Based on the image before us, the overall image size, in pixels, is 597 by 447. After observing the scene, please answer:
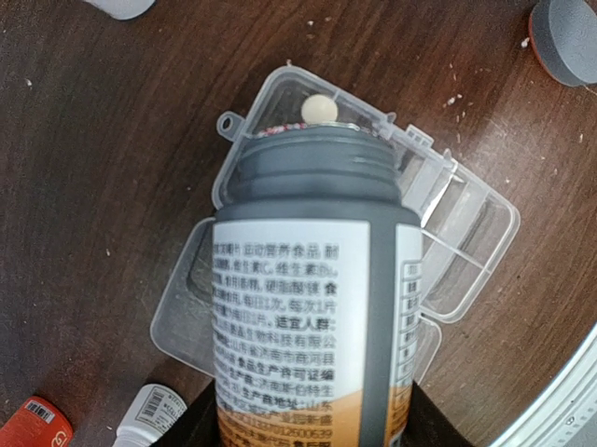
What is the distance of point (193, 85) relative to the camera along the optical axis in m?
0.123

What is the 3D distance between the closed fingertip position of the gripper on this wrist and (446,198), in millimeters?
104

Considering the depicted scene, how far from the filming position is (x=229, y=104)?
0.415 feet

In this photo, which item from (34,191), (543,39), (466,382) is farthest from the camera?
(466,382)

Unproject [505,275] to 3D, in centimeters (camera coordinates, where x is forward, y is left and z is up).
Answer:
(15.0, -11.0, -2.3)

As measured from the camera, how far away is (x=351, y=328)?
0.179ft

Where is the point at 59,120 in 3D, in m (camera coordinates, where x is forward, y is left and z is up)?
(0.124, 0.132, 0.060)

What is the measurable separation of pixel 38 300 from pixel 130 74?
156mm

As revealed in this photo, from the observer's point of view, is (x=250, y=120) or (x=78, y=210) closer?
(x=250, y=120)

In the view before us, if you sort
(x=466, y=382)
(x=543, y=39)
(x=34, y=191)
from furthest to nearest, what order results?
(x=466, y=382)
(x=34, y=191)
(x=543, y=39)

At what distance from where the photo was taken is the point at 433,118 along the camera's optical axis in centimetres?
12.9

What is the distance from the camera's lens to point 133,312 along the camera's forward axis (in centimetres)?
15.4

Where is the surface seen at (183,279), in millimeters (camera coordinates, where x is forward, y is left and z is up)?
(148, 62, -23)

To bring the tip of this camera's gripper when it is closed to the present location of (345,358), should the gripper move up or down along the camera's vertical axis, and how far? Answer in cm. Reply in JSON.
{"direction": "up", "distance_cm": 3.0}

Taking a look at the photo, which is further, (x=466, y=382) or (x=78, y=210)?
(x=466, y=382)

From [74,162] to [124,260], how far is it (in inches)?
2.34

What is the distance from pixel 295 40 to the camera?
119 millimetres

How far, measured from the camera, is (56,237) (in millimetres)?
141

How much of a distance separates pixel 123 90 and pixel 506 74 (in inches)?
7.37

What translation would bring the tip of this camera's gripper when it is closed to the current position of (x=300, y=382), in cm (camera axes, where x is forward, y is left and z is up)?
(-3.9, 0.2, 2.5)

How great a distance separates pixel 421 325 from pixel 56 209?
21.2cm

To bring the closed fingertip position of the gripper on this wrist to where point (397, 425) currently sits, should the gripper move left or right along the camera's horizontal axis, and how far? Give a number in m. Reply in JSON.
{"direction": "right", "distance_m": 0.020}

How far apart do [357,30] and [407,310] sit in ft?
0.393

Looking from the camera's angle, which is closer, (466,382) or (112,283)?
(112,283)

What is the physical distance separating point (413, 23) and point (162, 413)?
0.242m

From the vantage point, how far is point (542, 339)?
16.5cm

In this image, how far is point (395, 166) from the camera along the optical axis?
70 millimetres
